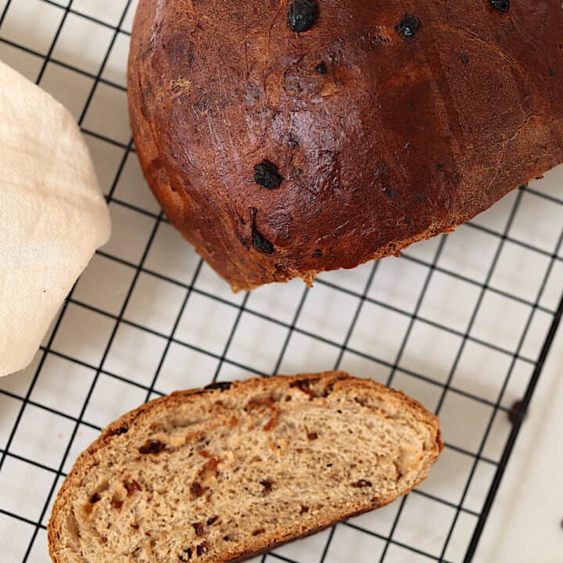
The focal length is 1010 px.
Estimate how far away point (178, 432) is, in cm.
35.2
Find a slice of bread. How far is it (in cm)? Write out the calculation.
Position in the image: (239, 468)
Edges: (51, 515), (436, 421)
Span in pixels = sqrt((436 - 51)^2 + (515 - 421)^2) = 396 px
Actual span ≈ 13.8 cm
Depth = focal length * actual span / span in pixels = 1010 * 13.8 / 396 = 35.2 cm
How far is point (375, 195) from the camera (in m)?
0.308
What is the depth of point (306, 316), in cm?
37.5
